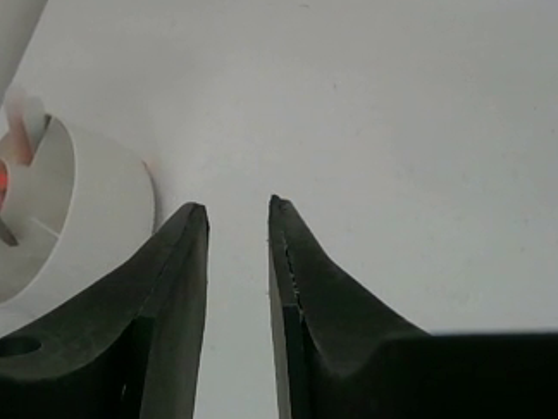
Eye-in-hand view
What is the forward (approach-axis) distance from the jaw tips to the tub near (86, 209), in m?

about 0.176 metres

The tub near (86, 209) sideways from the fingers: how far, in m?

left 0.114 metres

